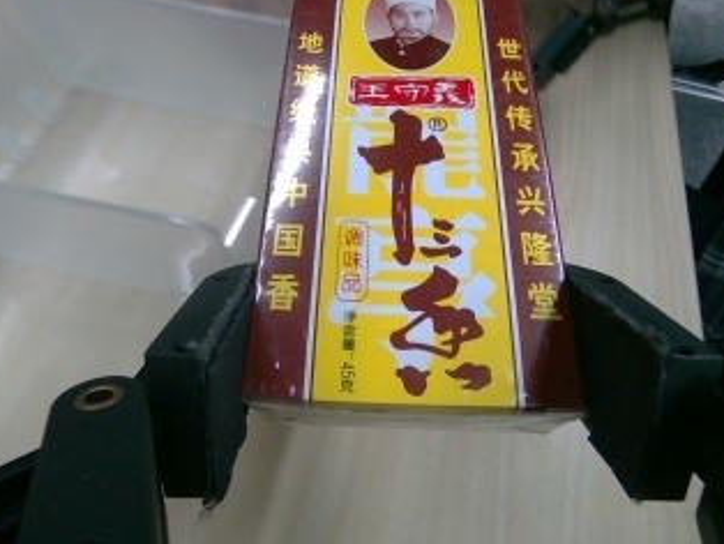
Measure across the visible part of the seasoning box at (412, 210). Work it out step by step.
Real span ≈ 5.7 cm
Edge pixels: (266, 210), (554, 210)
Span in the image = 554 - 266 = 288 px
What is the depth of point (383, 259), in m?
0.093
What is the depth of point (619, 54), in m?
0.306
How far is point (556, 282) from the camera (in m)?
0.092
